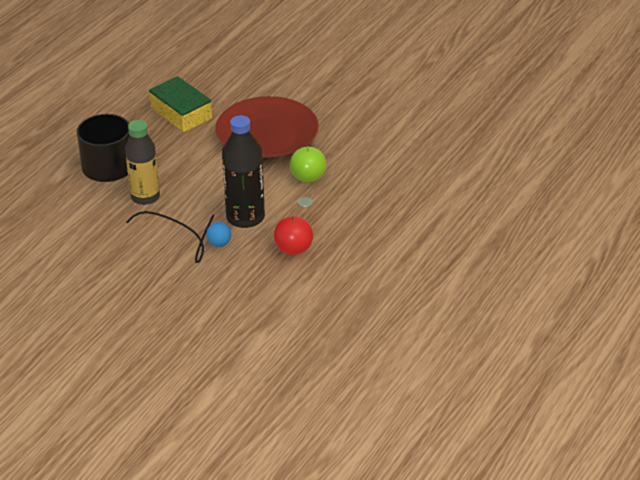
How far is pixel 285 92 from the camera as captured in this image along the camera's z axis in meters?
2.777

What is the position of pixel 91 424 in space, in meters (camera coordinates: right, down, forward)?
(-0.321, 0.259, 2.168)

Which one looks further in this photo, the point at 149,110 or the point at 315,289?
the point at 149,110

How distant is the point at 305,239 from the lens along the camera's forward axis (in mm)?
2406

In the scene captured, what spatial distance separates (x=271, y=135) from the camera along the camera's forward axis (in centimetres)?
267.2

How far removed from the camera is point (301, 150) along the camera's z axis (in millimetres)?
2556

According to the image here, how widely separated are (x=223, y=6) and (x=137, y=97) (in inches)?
13.13

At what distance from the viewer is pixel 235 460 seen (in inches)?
83.22

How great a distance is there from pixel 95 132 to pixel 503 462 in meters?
0.947

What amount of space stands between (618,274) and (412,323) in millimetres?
341

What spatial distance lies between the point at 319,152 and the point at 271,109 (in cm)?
19.9

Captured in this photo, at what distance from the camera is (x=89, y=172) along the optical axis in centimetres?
258.3

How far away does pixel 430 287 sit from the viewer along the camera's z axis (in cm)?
237.6

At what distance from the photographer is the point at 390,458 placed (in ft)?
6.933

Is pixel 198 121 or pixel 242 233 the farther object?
pixel 198 121

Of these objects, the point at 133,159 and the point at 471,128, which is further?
the point at 471,128

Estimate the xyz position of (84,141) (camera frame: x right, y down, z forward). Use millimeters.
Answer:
(-388, -162, 2545)

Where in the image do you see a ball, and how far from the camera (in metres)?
(218, 234), 2.428 metres
